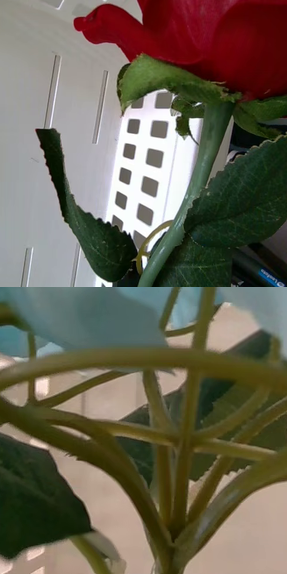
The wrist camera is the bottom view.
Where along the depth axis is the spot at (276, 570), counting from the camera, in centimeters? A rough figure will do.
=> Around 25 cm.
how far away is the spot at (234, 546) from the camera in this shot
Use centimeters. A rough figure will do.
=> 26 cm, roughly.
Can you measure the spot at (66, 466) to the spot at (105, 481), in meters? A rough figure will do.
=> About 0.04 m.
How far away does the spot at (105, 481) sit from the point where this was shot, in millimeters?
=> Depth: 282 mm.
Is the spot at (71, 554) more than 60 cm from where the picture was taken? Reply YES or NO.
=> NO.
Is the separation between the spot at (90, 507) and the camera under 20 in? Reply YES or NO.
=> YES.
